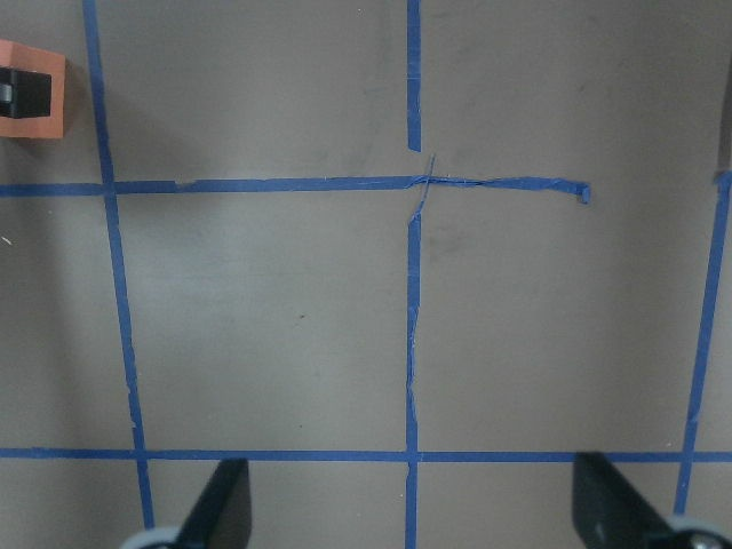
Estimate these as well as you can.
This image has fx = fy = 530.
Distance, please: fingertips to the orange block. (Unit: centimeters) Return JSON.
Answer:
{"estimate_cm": 37.1}
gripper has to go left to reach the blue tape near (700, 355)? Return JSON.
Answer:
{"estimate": false}
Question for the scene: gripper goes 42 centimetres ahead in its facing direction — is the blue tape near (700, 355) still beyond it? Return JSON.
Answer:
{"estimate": false}
